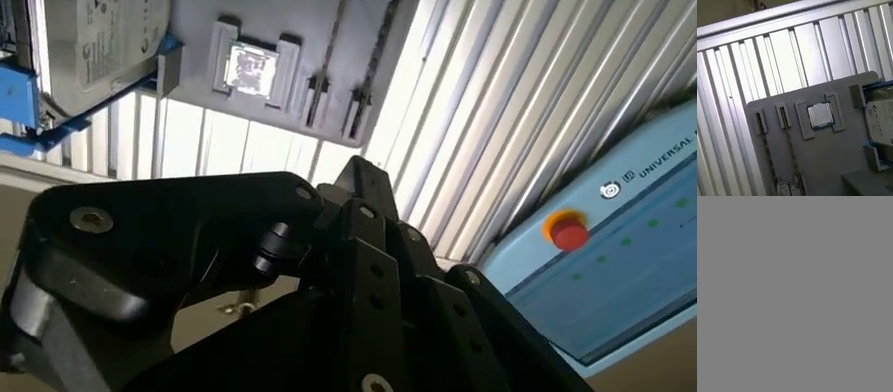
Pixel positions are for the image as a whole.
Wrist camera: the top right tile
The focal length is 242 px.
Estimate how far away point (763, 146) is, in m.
0.37
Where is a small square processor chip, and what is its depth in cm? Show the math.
Location: (821, 116)
Endpoints: (817, 103), (823, 126)
Apparent size = √((823 − 817)² + (126 − 103)²) = 24 px
Physical size ≈ 3.5 cm
Distance = focal length × physical size / apparent size = 242 × 3.5 / 24 = 35.3 cm
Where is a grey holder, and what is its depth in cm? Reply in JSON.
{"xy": [831, 157], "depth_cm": 37.1}
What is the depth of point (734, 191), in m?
0.38
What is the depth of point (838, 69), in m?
0.37
